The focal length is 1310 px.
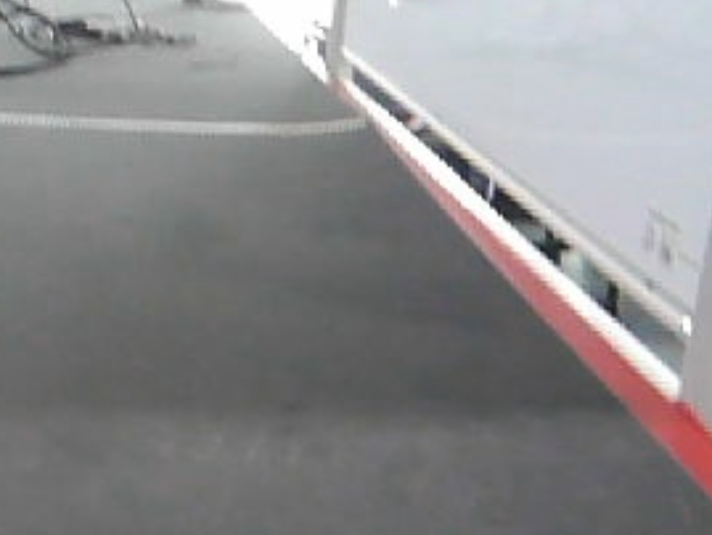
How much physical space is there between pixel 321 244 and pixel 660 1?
0.288 m

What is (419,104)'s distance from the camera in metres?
1.431

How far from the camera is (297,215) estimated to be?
3.485 feet

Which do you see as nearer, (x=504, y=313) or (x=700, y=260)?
(x=700, y=260)

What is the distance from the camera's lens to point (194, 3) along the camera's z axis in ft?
8.407

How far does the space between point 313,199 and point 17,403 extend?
496mm

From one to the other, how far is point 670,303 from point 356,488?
0.281 meters

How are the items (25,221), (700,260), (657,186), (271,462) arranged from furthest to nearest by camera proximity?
(25,221), (657,186), (700,260), (271,462)

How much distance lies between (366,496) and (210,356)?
0.183m

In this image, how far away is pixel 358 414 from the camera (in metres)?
0.688

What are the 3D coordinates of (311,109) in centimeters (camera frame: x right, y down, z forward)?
(-5.2, -17.7, 149.7)

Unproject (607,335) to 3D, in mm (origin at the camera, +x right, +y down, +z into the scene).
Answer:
(154, 43, 843)

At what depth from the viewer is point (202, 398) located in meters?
0.686

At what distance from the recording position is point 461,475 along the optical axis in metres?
0.627

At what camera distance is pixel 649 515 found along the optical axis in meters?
0.607

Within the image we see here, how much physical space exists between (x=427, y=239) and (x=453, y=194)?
16.2cm

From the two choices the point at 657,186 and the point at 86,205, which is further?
the point at 86,205

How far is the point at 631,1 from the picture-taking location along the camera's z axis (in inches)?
35.31

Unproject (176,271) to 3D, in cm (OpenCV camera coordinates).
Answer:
(-12.3, 0.2, 89.2)

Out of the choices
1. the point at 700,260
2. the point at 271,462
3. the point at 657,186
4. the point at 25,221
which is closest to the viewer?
the point at 271,462

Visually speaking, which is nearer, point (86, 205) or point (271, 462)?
point (271, 462)

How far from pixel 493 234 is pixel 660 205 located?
0.252 meters

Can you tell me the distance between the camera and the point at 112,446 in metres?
0.617
